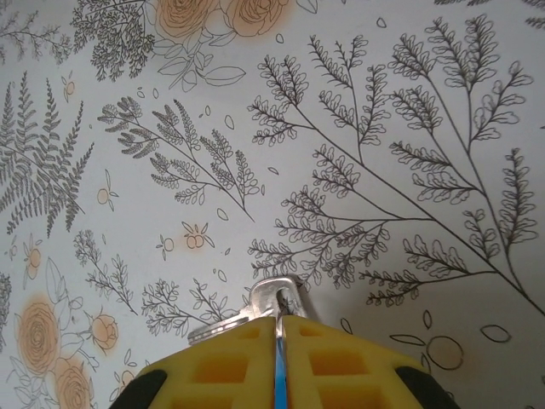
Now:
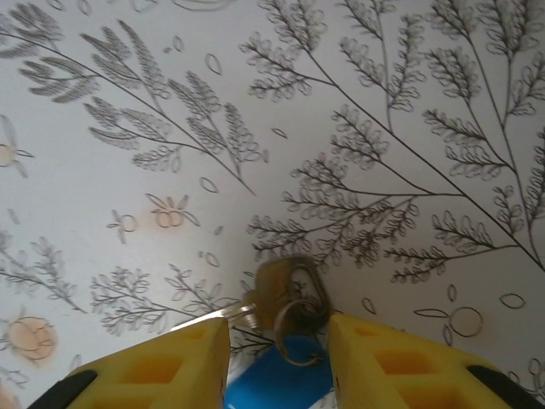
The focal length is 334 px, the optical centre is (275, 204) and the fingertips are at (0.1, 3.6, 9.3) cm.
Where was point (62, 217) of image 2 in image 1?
[130, 240]
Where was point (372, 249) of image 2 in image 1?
[348, 271]
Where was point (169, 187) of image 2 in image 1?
[196, 217]
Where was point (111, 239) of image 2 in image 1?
[158, 257]
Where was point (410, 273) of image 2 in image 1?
[384, 296]
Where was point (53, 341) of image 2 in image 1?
[115, 335]
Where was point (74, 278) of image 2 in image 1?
[133, 286]
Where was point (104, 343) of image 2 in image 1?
[146, 341]
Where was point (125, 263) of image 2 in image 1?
[164, 276]
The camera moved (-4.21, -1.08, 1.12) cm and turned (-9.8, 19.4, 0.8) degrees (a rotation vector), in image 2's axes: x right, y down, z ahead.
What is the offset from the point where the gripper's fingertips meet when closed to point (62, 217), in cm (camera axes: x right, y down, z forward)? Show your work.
In image 1: (130, 240)
Lens distortion: small
Corrected for the turn = (130, 240) rotated by (9.8, -19.4, -0.8) degrees = (-34, 187)
Shift in x = -34 - 62 = -96 px
Pixels from centre = -34 - 275 = -309 px
Depth = (focal length * move right - pixels from centre * move ahead) / shift = (334 * (-4.21) - (-309) * 1.12) / (-96) = (-1406.14 - (-346.08)) / (-96) = -1060.06 / (-96) = 11.0 cm
Right of the camera = (x - centre x) * depth / focal length = (62 - 275) * 11.0 / 334 = -7.0 cm
Down from the camera = (y - centre y) * depth / focal length = (217 - 204) * 11.0 / 334 = 0.4 cm
From the fingertips = (right, down, depth) - fingertips = (-7.0, 0.4, 11.0) - (0.1, 3.6, 9.3) = (-7.1, -3.2, 1.7) cm
Between the fingers? no
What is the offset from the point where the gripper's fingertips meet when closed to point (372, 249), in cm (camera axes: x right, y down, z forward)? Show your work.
In image 1: (348, 271)
Lens distortion: small
Corrected for the turn = (348, 271) rotated by (9.8, -19.4, -0.8) degrees = (234, 212)
Shift in x = 234 - 372 = -138 px
Pixels from centre = 234 - 275 = -41 px
Depth = (focal length * move right - pixels from centre * move ahead) / shift = (334 * (-4.21) - (-41) * 1.12) / (-138) = (-1406.14 - (-45.92)) / (-138) = -1360.22 / (-138) = 9.9 cm
Right of the camera = (x - centre x) * depth / focal length = (372 - 275) * 9.9 / 334 = 2.9 cm
Down from the camera = (y - centre y) * depth / focal length = (249 - 204) * 9.9 / 334 = 1.3 cm
From the fingertips = (right, down, depth) - fingertips = (2.9, 1.3, 9.9) - (0.1, 3.6, 9.3) = (2.8, -2.3, 0.6) cm
Between the fingers? maybe
